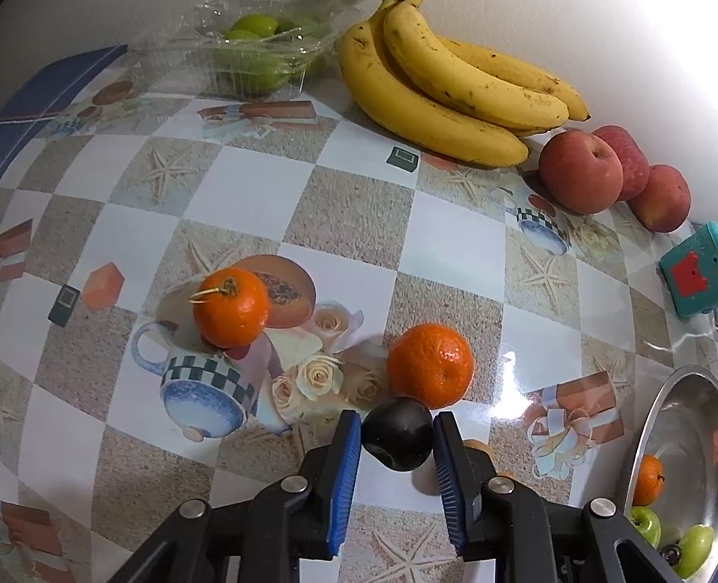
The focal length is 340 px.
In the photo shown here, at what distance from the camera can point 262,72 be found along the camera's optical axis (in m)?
0.216

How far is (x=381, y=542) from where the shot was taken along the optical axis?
13.0cm

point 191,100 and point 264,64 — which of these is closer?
point 264,64

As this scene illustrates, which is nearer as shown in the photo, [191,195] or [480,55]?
[191,195]

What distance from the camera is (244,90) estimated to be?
23.6 cm

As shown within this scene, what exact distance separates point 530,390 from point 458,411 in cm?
5.0

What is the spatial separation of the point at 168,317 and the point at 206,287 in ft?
0.137

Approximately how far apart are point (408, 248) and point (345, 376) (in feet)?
0.271

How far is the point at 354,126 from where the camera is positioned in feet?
0.785

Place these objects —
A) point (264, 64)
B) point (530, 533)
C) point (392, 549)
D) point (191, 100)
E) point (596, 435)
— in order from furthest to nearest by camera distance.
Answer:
point (191, 100), point (264, 64), point (596, 435), point (392, 549), point (530, 533)

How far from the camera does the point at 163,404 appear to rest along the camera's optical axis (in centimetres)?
14.3

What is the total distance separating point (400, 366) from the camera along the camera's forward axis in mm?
143

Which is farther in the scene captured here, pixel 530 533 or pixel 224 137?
pixel 224 137

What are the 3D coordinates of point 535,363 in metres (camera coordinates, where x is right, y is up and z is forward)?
(0.105, -0.041, 0.181)

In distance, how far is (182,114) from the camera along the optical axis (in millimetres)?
223

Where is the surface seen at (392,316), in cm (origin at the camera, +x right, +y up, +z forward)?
(1.8, -1.3, 17.9)

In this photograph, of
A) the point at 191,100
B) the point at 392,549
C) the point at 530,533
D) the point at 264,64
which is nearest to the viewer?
the point at 530,533

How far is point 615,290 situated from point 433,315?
0.172 m

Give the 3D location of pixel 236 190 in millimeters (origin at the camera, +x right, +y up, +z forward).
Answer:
(-77, 64, 197)

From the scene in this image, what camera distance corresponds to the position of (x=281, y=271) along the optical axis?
0.592 ft

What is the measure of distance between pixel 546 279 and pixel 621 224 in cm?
15.7

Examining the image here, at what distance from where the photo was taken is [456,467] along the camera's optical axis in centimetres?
8.1

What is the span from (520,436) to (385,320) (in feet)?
0.331
